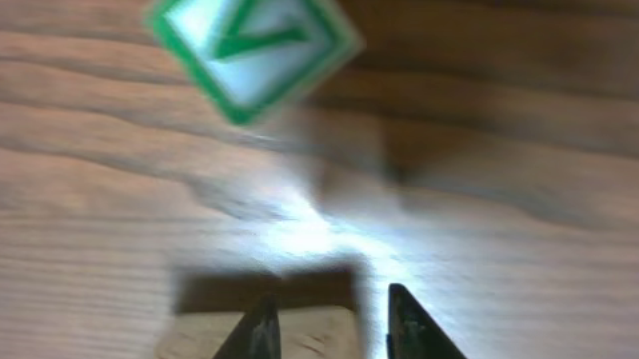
Q: Compute the depth of the point at (224, 75) in camera coordinates. In cm, please. A rough figure will do.
A: 8
Q: How far back from the lens is the point at (404, 0) in cm? A rough figure will do.
A: 10
Q: The point at (146, 95) is how far from the camera in cm? A rough figure will do.
A: 12
Q: What's the camera's distance to the point at (510, 218) in cm? A rough figure will do.
A: 11
Q: What is the Euclidean distance between the point at (146, 95) and the point at (510, 218) in cm? A rough figure will do.
A: 10
Q: Say the depth of the point at (474, 164). In cm, please. A rough figure will do.
A: 11
Q: What's the z-distance of the point at (128, 14) from the camera in cm? A rough figure will do.
A: 11
